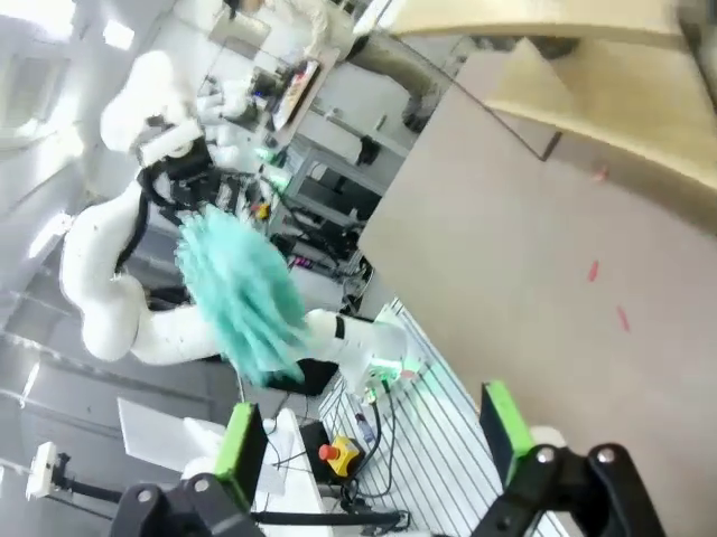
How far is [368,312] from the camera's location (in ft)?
8.43

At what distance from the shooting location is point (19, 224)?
8.948 ft

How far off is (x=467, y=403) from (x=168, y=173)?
66.7 centimetres

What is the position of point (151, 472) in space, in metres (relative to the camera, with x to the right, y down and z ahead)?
(-1.673, 1.585, 2.668)

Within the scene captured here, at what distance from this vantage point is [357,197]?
2.64 m

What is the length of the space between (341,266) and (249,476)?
2509mm

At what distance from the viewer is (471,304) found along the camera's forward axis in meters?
0.65

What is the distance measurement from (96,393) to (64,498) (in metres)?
1.09

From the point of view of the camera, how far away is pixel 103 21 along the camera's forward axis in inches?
99.87

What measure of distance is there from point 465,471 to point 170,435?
2.351 ft

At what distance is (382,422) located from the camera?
3.031ft

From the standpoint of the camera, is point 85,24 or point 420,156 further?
point 85,24

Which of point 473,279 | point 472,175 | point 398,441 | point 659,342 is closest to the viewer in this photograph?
point 659,342

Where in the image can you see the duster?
(241,290)

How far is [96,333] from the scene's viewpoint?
611 millimetres

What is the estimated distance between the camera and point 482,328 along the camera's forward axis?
617mm

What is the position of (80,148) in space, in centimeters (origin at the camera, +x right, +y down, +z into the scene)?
(-326.6, -150.1, 373.2)

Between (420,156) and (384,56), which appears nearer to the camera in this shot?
(420,156)
